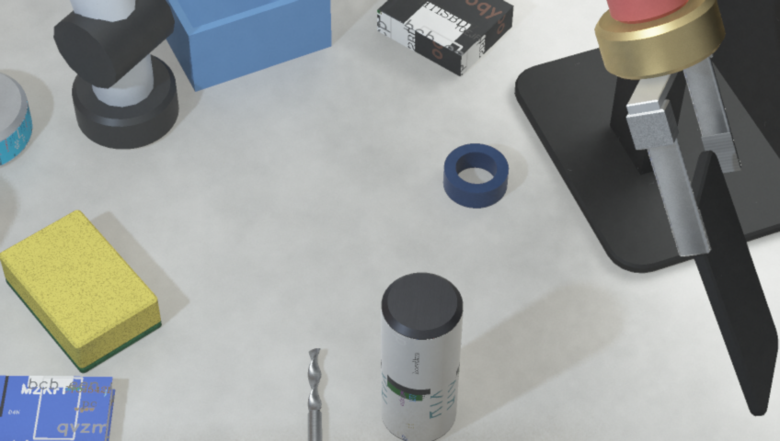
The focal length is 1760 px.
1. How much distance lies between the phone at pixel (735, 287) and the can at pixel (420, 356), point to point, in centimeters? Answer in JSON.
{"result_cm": 21}
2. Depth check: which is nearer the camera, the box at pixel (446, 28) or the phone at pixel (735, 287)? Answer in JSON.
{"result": "phone"}
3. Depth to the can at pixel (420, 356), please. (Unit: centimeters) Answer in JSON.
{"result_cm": 113}
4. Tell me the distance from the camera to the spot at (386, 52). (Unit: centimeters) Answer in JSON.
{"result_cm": 145}
